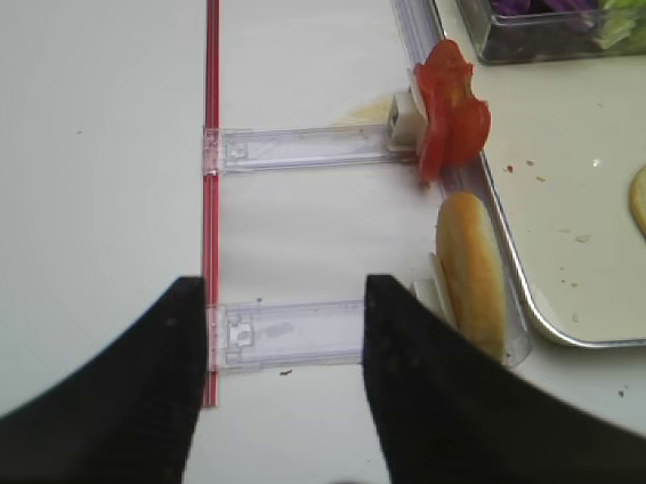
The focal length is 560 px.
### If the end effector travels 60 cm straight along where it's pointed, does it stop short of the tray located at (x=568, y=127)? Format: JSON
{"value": false}

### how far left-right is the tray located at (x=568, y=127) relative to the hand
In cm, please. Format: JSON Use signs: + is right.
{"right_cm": 21.1}

